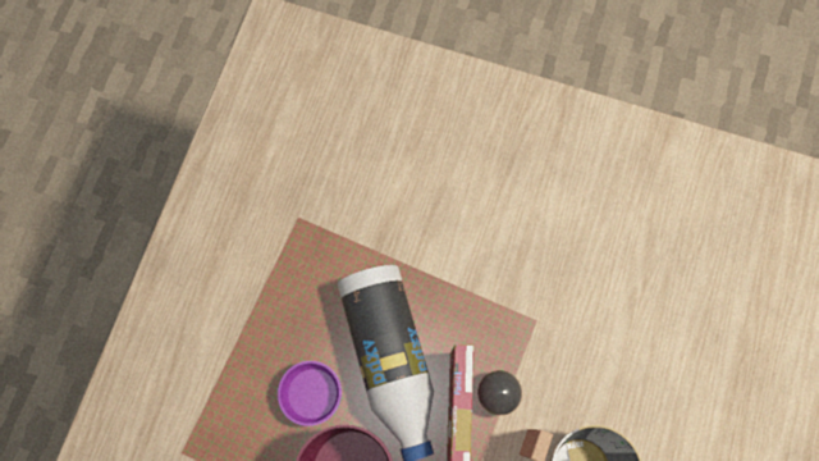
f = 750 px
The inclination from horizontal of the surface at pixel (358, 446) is 0°.
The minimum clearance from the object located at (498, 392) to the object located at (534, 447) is 0.023 metres.
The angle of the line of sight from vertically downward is 14°.
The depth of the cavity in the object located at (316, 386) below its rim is 0.021 metres.
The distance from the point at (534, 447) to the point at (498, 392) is 0.063 metres.
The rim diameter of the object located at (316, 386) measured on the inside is 0.056 metres.
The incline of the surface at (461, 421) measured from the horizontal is 0°.
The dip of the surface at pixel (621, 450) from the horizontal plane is 80°.
